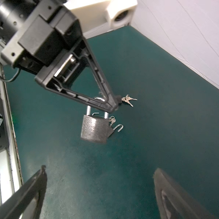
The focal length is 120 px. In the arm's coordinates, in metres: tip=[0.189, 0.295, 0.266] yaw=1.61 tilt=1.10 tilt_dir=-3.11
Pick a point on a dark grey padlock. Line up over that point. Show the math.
Dark grey padlock: at (94, 130)
Where the gripper would land: (98, 194)
Gap right in the image ≈ -0.005 m
Gap up in the image ≈ 0.047 m
Image right, in the arm's axes = (cos(yaw), sin(yaw)) = (cos(1.61), sin(1.61)) = (-0.039, 0.999)
Image up, in the arm's axes = (-sin(yaw), cos(yaw)) = (-0.999, -0.039)
Move = gap right × image right + gap up × image up = -0.005 × (-0.039, 0.999) + 0.047 × (-0.999, -0.039) = (-0.047, -0.007) m
New position = tip + move = (0.189, 0.295) + (-0.047, -0.007) = (0.142, 0.288) m
Distance to move = √((-0.047)² + (-0.007)²) = 0.048 m
Lined up to begin with (within 0.02 m)? 0.048 ≥ 0.02, so no
